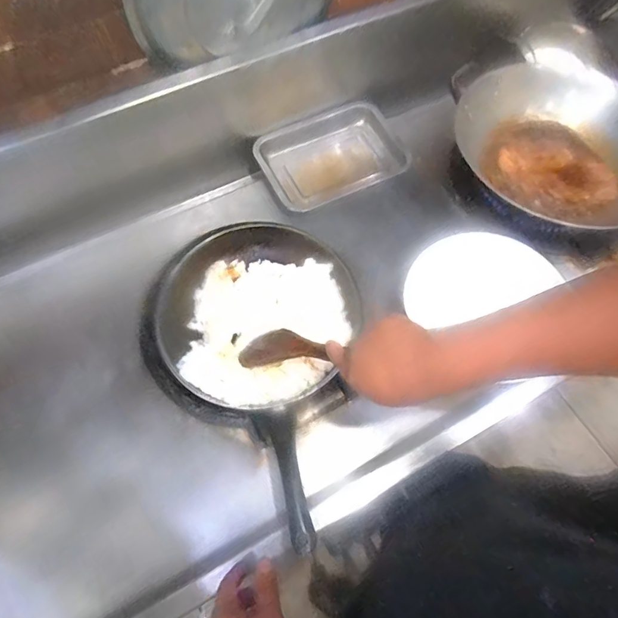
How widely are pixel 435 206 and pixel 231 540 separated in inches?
24.30

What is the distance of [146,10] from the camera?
0.612 metres

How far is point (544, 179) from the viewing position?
81.5 centimetres

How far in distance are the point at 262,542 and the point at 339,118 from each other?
28.78 inches

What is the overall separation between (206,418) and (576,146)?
776 mm

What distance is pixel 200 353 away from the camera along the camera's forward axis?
0.634 metres

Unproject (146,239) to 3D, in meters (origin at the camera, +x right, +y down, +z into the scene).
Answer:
(-0.257, -0.110, 0.709)

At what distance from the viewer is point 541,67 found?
862 millimetres

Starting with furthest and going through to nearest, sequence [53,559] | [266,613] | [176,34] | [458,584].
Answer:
[176,34], [53,559], [458,584], [266,613]

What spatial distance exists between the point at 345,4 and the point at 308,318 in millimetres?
529

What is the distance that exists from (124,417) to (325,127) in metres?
0.627

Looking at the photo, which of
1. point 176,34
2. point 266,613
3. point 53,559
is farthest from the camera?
point 176,34

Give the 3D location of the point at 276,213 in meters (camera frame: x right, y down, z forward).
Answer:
(-0.055, -0.162, 0.766)

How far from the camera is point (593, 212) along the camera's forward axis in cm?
77.9

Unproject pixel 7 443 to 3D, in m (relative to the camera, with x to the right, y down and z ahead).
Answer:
(-0.419, 0.186, 0.628)

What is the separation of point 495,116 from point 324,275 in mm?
437

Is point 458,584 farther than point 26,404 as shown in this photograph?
No

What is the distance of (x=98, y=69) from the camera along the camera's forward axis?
2.128 feet

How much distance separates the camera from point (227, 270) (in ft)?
2.303

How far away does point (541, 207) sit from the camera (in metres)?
0.804

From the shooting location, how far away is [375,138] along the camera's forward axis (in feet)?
2.845

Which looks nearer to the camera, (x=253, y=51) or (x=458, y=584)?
(x=458, y=584)

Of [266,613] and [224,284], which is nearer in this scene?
[266,613]
